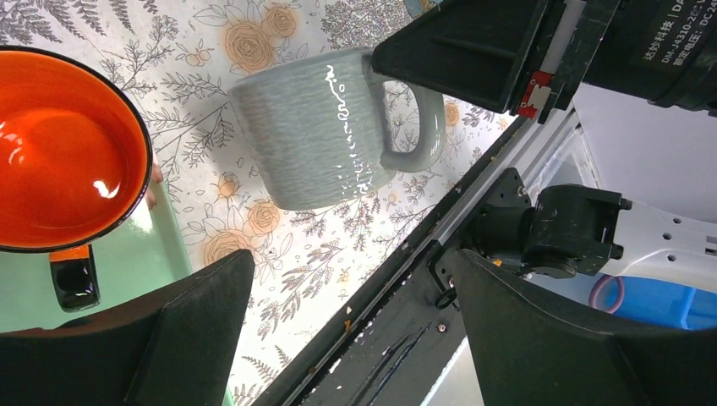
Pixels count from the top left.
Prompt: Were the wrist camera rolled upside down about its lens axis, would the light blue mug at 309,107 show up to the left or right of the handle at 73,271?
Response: left

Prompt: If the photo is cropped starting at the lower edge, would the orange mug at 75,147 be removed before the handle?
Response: no

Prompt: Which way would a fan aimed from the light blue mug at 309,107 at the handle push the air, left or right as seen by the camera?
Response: left

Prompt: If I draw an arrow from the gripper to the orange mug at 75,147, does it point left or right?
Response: left

